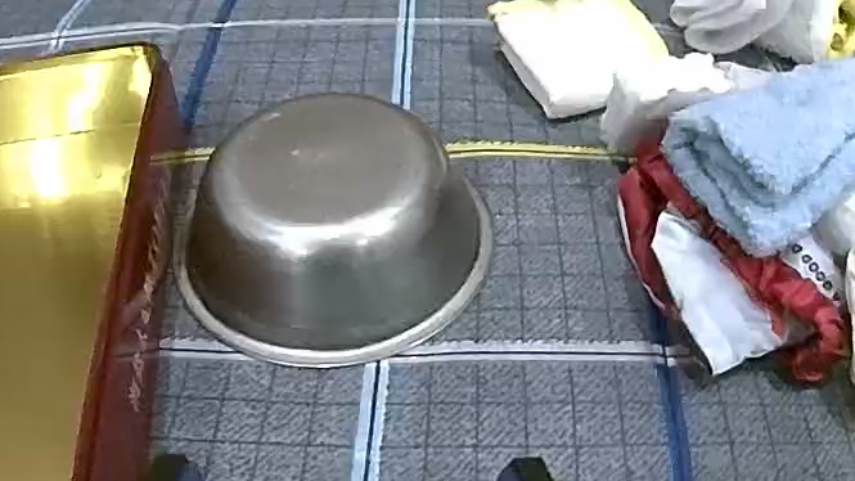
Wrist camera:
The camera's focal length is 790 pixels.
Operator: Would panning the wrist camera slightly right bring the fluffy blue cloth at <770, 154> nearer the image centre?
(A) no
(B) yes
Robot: (B) yes
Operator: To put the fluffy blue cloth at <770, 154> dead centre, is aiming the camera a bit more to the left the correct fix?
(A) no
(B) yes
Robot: (A) no
